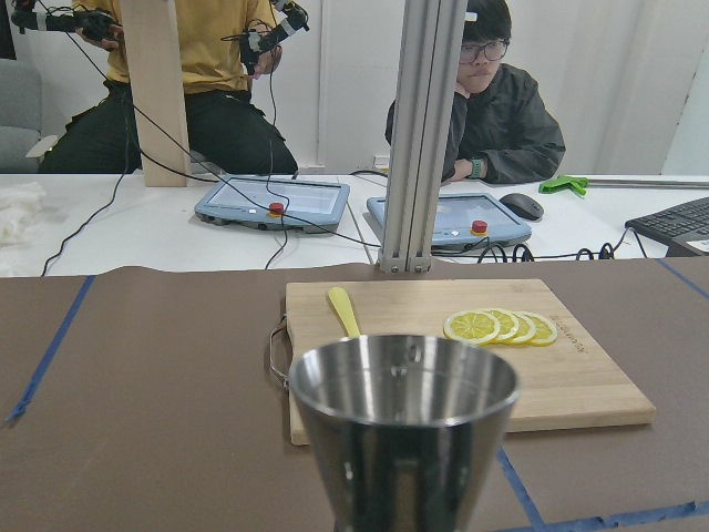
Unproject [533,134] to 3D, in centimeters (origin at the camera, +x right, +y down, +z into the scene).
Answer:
(48.2, -36.3, 139.5)

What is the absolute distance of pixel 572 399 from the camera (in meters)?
0.47

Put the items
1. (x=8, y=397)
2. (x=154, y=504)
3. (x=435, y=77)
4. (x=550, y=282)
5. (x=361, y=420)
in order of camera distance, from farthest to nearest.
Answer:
(x=550, y=282) → (x=435, y=77) → (x=8, y=397) → (x=154, y=504) → (x=361, y=420)

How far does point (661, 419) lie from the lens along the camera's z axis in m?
0.48

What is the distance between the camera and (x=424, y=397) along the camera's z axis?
0.14m

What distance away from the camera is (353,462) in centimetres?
10.4

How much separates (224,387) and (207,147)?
1111 millimetres

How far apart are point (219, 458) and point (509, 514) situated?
0.740 ft

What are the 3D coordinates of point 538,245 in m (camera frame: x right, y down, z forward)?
(0.370, -0.047, 1.037)

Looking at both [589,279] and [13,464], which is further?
[589,279]

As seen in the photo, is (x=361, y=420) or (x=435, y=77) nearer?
(x=361, y=420)

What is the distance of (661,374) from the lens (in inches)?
21.20

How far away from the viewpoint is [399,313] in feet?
1.89

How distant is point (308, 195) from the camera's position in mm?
1120

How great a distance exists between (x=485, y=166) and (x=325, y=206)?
0.51m

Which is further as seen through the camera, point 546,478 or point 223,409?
point 223,409

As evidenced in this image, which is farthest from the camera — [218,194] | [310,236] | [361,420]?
[218,194]

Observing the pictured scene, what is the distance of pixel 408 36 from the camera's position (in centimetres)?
54.4

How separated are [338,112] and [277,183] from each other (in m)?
1.44

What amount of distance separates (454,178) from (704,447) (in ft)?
3.22

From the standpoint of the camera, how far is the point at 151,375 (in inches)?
19.31

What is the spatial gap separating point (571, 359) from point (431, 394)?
42.9 centimetres

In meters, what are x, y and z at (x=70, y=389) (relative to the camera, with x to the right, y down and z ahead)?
(-0.259, 0.110, 0.467)
